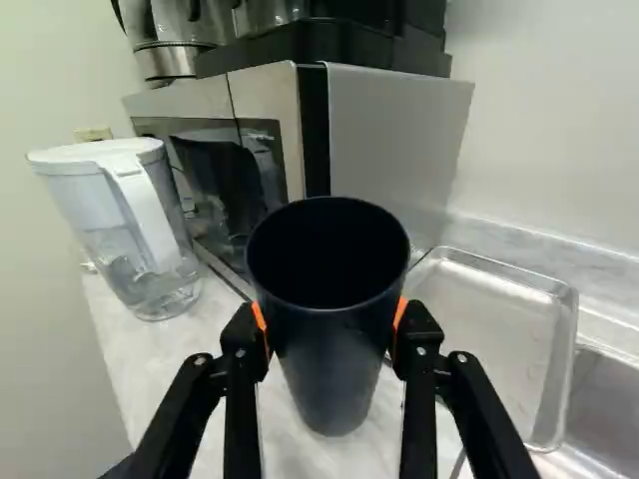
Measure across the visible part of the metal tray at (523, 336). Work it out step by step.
Physical size ≈ 30.4 cm
Opposite edges: (441, 246), (569, 387)
Size in the image = √((569 − 441)² + (387 − 246)²) = 190 px
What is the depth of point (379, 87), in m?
0.206
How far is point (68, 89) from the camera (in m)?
0.474
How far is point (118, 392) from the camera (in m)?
0.285
